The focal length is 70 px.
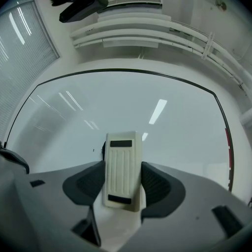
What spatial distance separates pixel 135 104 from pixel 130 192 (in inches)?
5.97

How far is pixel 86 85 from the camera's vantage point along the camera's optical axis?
19.2 cm

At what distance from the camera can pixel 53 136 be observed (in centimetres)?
13.1

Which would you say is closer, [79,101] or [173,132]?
[173,132]

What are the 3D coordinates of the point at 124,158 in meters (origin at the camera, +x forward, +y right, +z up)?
(0.095, -0.002, -0.044)

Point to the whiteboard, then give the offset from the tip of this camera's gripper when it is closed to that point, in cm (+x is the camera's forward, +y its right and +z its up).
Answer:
(127, 108), offset (4.1, 1.5, 8.6)

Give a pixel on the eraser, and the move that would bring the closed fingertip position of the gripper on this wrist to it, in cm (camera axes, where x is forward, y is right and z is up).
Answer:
(122,162), offset (-1.3, 0.7, 0.3)

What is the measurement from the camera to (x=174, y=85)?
0.576 ft

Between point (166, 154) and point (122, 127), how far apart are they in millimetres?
87

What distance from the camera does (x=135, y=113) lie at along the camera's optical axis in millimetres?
143

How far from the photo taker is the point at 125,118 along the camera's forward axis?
0.139m

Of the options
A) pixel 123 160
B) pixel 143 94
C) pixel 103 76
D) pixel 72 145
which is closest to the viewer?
pixel 123 160

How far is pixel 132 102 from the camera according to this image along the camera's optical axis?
154mm

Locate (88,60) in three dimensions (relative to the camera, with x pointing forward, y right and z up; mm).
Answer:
(978, -663, 1185)

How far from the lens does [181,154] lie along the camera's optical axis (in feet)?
0.352

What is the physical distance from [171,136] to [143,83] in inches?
5.83

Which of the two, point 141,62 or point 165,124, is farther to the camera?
point 141,62

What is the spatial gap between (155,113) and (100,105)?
118 mm

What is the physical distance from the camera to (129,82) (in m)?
0.184
